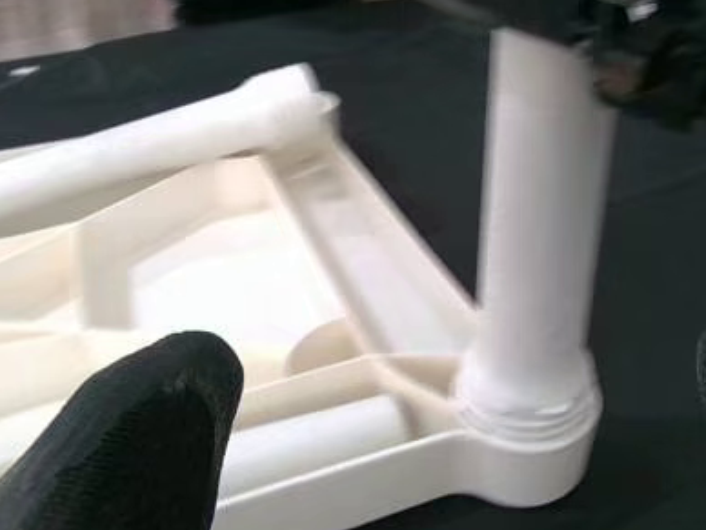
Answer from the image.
Find the depth of point [106, 214]. Use mm.
432 millimetres
Compute the depth of point [206, 17] in camera coordinates. Use mm.
923 millimetres
Tell me how far into the scene point [703, 183] sits, measured from the camera. Use mm.
477 millimetres
Is it point [625, 529] or point [144, 297] that's closer to the camera?
point [625, 529]
Figure out whether point [342, 261] or point [557, 179] is nearer the camera.
point [557, 179]
